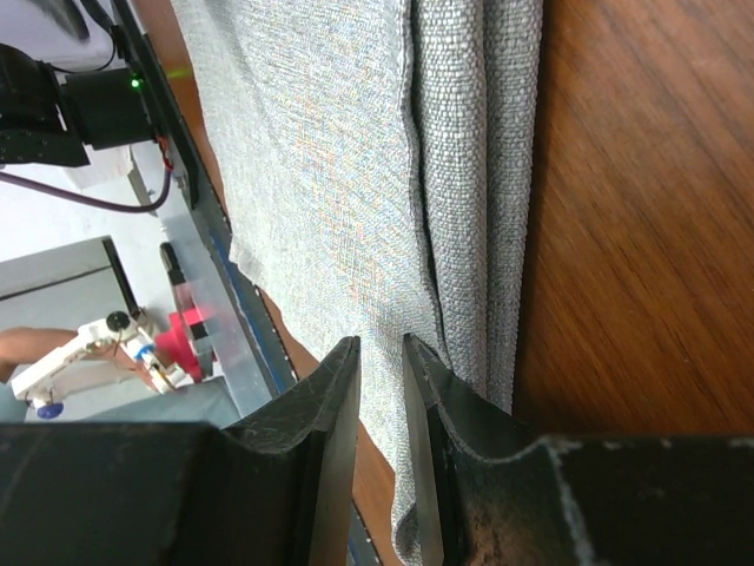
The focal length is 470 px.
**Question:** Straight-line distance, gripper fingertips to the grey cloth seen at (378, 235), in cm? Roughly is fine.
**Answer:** 4

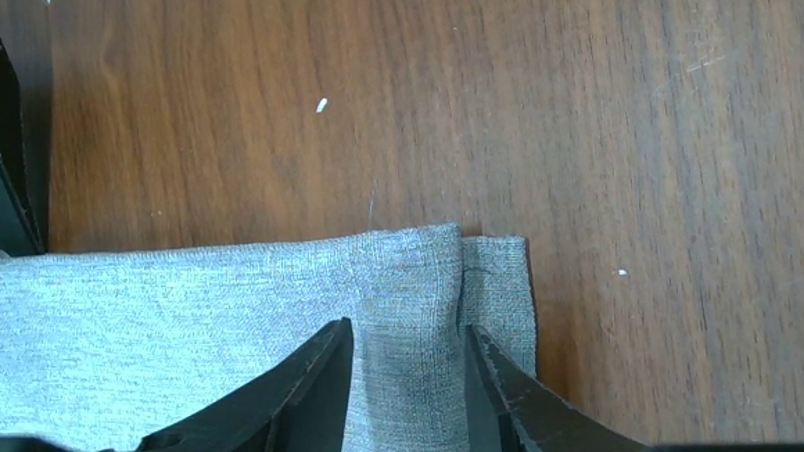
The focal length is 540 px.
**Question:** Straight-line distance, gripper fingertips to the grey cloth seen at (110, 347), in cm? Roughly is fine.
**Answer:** 11

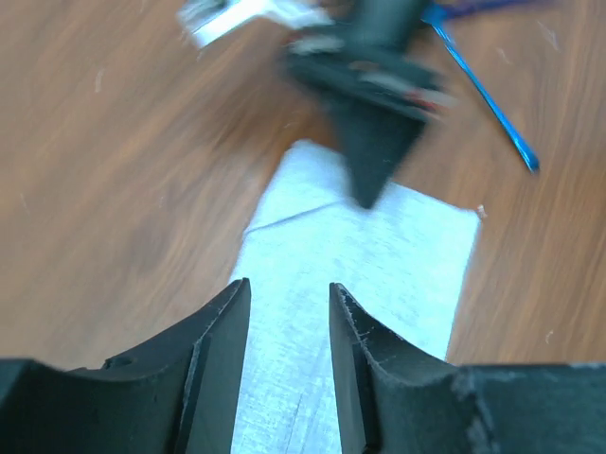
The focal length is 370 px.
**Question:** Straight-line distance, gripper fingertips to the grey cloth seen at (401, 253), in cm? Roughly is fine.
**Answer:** 15

